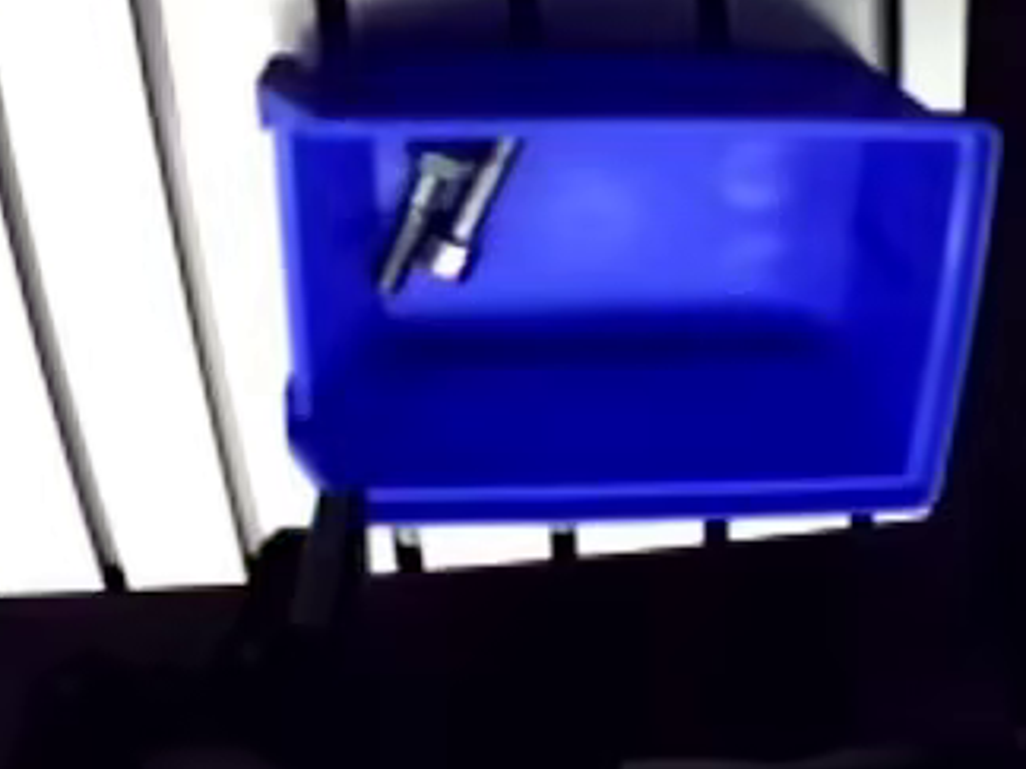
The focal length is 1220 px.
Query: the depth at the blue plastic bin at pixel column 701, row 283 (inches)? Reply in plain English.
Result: The depth is 13.6 in.
